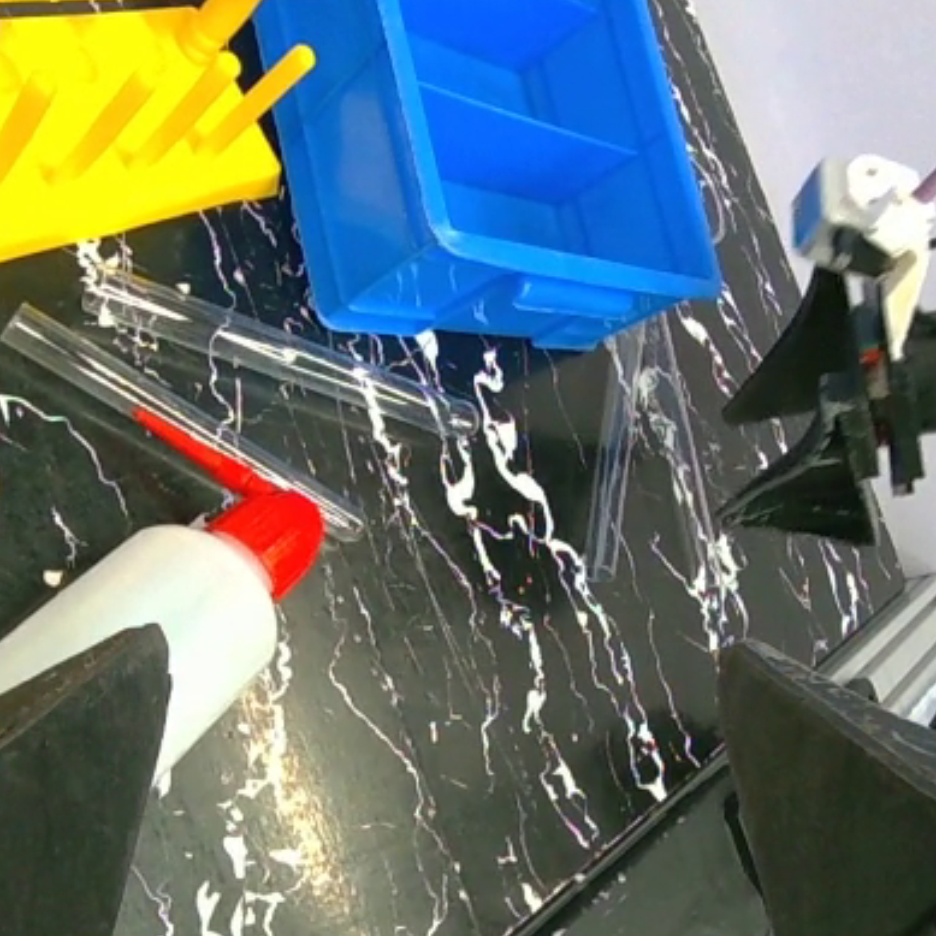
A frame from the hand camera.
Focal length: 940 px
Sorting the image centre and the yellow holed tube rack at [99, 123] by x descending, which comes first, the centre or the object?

the centre

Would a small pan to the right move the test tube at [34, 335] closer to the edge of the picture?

yes

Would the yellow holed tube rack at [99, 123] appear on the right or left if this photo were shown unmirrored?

left

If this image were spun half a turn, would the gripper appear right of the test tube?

no

